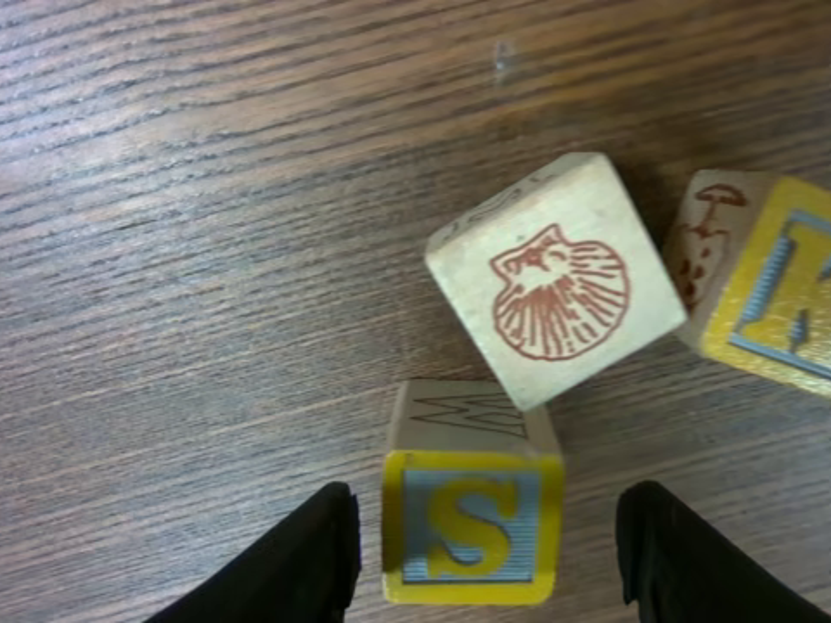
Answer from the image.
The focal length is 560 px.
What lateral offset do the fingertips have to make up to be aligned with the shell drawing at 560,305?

Right: 0.4 inches.

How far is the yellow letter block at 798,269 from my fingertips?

2.5 inches.

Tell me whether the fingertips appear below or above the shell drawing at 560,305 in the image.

Below.

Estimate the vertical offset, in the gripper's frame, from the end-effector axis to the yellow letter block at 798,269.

Up: 1.6 inches.

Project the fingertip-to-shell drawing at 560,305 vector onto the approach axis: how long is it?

0.2 inches.

